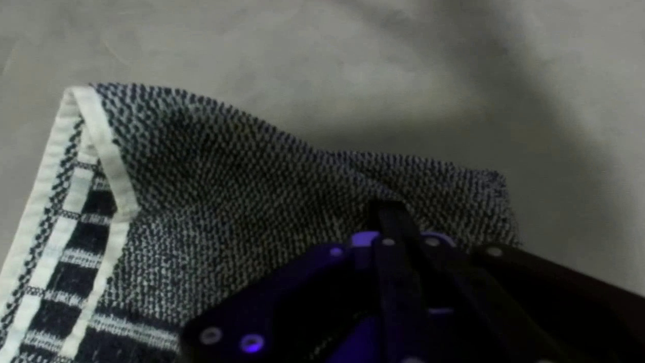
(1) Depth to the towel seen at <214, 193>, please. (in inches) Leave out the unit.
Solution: 7
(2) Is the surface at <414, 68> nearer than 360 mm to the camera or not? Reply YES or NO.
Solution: YES
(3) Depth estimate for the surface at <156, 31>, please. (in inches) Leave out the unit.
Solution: 10
